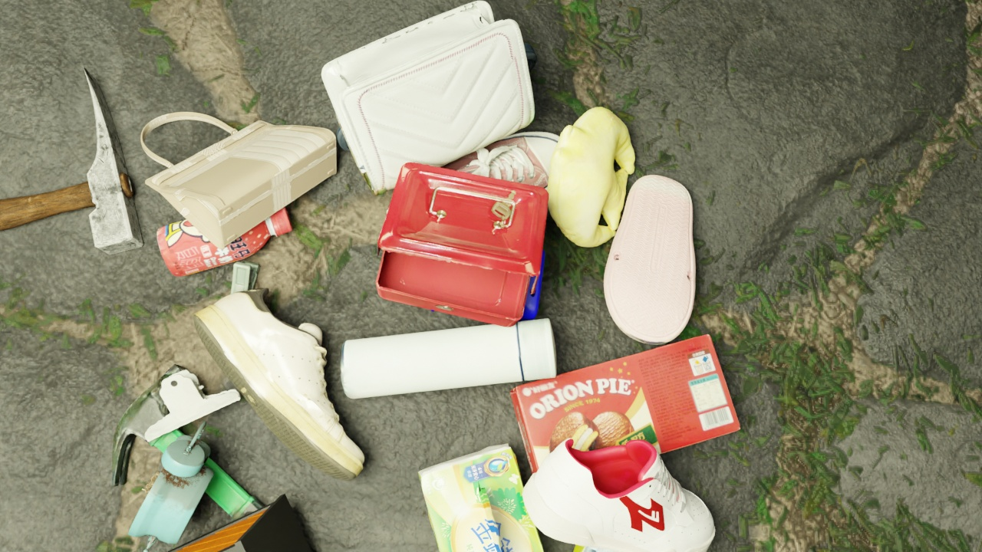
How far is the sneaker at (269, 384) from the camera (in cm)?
76.5
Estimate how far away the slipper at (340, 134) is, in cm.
83.8
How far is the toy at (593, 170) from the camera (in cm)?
82.8
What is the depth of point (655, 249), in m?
0.81
